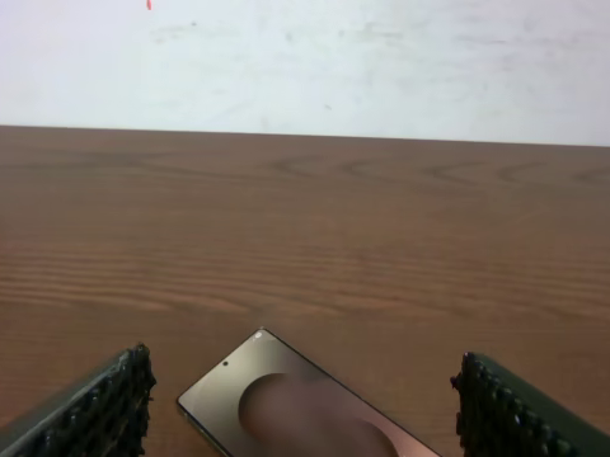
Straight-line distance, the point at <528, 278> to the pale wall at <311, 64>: 0.38 m.
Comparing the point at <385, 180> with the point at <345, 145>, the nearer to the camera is the point at <385, 180>.
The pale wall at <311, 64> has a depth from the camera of 0.55 m.
